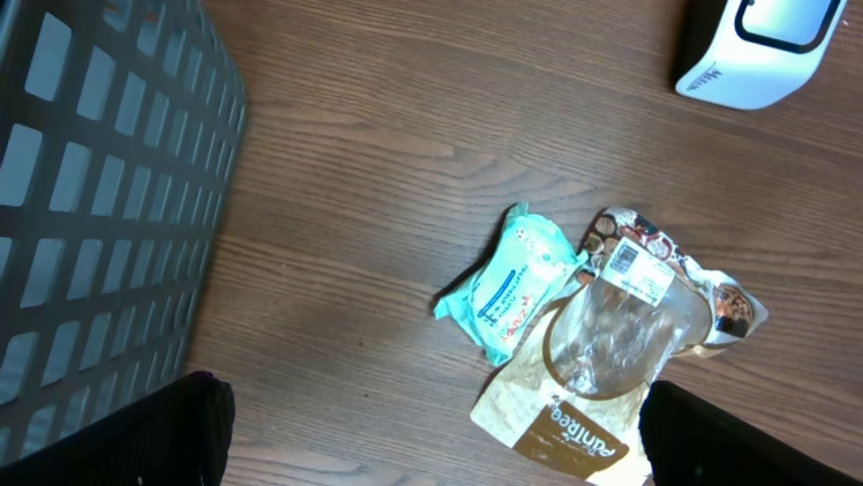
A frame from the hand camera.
The axial distance from the jaws to the white barcode label is twenty-five centimetres.
Measured along the approach axis, the fingertips are short of the teal packet by twenty-three centimetres.
In the left-right direction, the teal packet is displaced from the claw by five centimetres to the right.
Aligning the TCP with the white barcode label requires a shift to the right.
